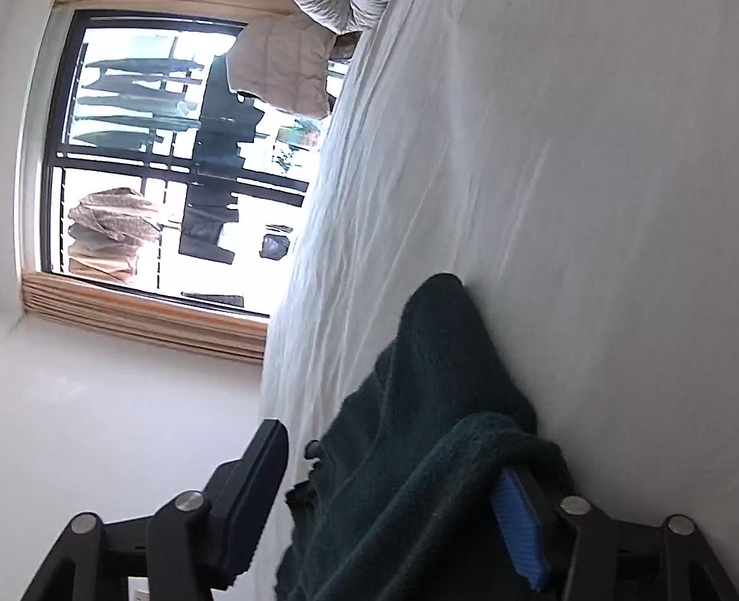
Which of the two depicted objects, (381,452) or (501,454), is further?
(381,452)

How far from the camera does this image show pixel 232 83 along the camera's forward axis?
1.728m

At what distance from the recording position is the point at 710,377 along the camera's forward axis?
6.4cm

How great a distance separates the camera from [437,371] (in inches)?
6.19

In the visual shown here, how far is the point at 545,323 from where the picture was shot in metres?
0.127

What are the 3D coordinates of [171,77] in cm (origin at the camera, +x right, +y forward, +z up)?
(-152.5, 235.6, 173.8)

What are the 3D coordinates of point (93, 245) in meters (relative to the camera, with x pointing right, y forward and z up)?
(-2.388, 2.722, 0.512)

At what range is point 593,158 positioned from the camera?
116mm

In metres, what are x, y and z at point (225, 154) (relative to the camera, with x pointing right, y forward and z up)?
(-1.034, 2.528, 1.056)

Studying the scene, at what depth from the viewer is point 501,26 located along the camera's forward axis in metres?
0.197

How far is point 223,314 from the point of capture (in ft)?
8.348

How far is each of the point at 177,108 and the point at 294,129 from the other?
96.8 centimetres

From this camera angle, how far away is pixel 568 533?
0.061 metres

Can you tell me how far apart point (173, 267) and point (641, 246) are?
12.301 feet

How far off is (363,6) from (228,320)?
7.106 ft

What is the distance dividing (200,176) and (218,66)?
940mm

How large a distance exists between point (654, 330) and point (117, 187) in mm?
3654

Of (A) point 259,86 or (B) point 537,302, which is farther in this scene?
(A) point 259,86

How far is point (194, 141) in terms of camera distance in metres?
2.542

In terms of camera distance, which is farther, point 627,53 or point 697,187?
point 627,53

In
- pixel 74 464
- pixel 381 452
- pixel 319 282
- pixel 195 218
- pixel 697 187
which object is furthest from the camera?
pixel 195 218

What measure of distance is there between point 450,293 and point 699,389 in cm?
12.1

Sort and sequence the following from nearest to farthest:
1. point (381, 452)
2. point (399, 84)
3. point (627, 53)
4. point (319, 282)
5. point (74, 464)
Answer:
point (627, 53), point (381, 452), point (399, 84), point (319, 282), point (74, 464)
